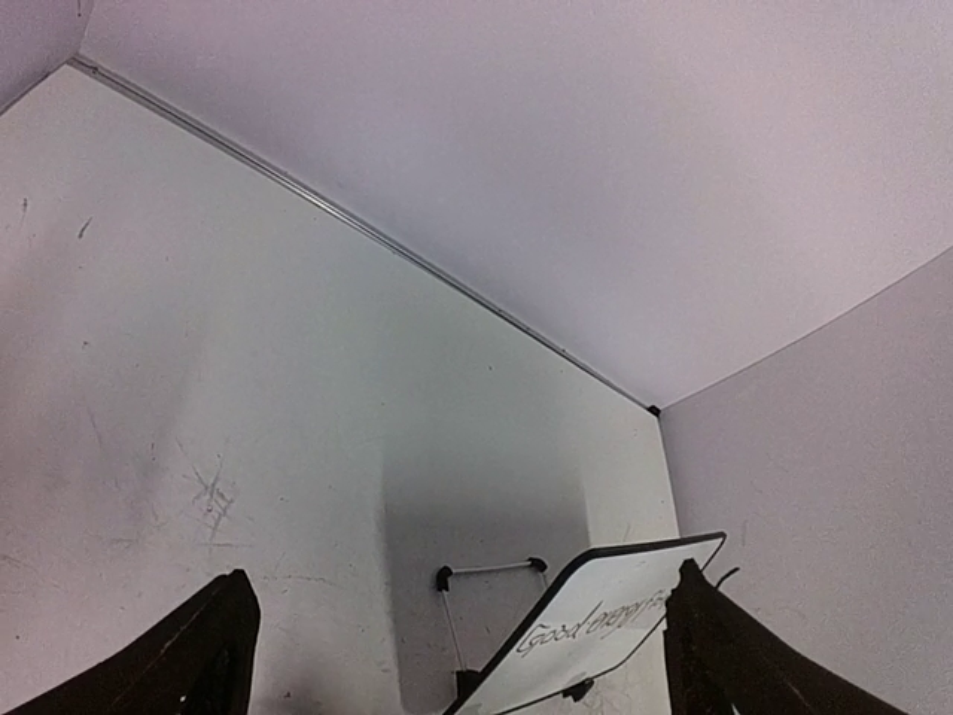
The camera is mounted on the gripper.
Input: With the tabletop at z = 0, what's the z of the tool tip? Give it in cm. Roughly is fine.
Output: ~30 centimeters
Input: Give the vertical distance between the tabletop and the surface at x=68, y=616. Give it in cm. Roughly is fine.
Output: ~0 centimeters
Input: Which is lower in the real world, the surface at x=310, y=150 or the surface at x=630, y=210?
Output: the surface at x=310, y=150
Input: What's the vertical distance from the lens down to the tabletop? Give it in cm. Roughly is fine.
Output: ~37 centimeters
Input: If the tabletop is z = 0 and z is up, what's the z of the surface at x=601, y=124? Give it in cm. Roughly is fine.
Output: ~28 centimeters
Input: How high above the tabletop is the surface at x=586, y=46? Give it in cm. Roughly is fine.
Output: ~33 centimeters
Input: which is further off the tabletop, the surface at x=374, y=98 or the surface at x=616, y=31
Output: the surface at x=616, y=31
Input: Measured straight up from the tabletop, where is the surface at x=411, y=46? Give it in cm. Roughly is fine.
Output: ~21 centimeters
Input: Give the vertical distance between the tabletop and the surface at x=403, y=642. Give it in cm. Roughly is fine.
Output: ~0 centimeters
